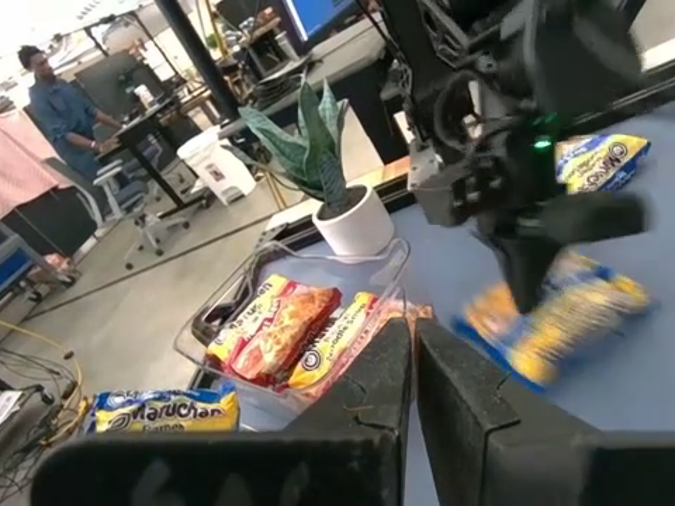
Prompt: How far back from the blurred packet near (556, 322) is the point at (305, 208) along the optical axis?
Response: Around 48.5 cm, I think.

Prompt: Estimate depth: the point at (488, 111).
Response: Roughly 32.7 cm.

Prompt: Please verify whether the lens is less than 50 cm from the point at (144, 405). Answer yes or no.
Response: yes

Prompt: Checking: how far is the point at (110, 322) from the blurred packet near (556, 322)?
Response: The distance is about 361.2 cm.

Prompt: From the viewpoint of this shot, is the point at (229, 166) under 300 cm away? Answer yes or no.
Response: no

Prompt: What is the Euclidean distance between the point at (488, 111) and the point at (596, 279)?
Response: Roughly 17.7 cm.

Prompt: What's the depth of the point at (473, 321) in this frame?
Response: That's 42.3 cm.

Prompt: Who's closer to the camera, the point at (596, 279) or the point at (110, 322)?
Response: The point at (596, 279) is closer to the camera.

